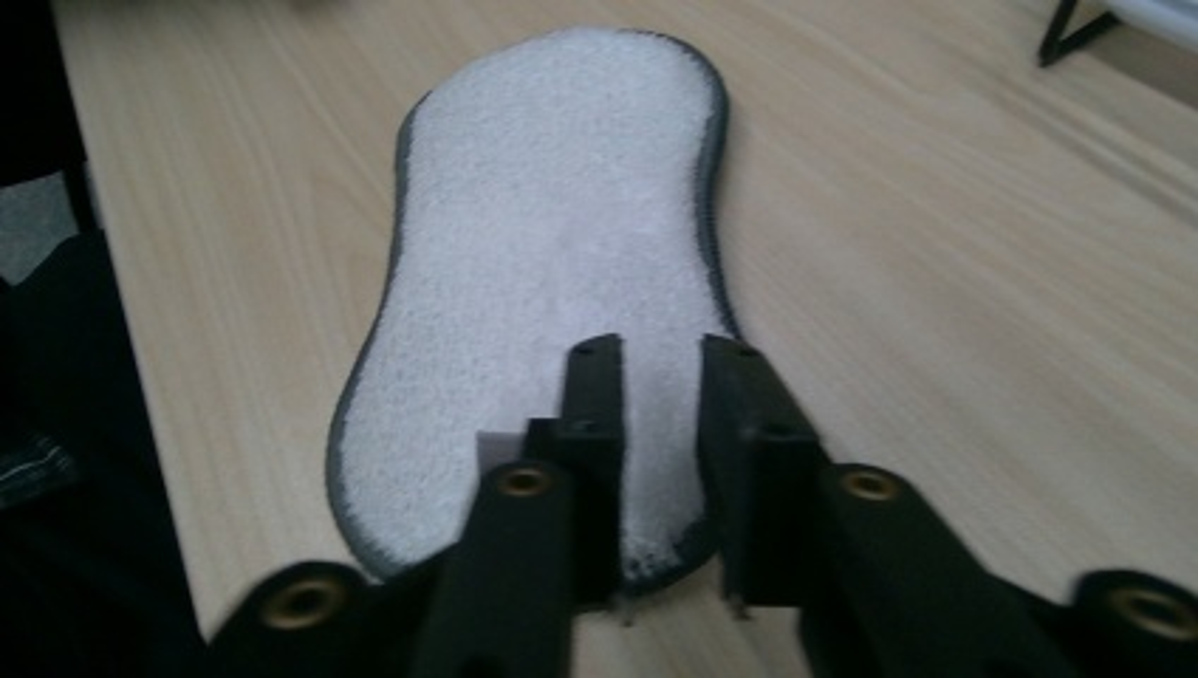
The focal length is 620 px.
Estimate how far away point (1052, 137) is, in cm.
16.1
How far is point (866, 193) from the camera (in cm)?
16.2
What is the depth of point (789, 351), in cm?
14.4
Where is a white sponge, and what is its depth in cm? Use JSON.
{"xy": [555, 238], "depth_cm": 15.9}
